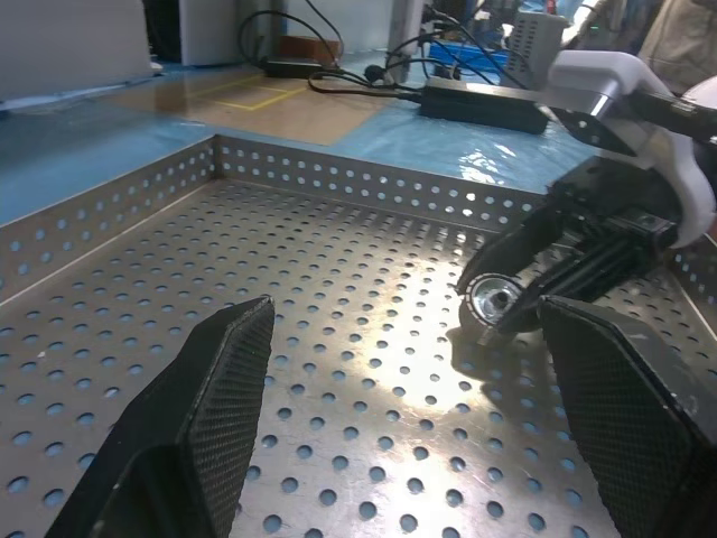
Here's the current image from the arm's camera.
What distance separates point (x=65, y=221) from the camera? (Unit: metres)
0.260
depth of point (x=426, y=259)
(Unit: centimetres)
31.0
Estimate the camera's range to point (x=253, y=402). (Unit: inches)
3.4
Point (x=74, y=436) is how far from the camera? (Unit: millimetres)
173
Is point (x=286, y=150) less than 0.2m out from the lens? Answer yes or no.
no
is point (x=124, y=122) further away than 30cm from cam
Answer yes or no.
yes
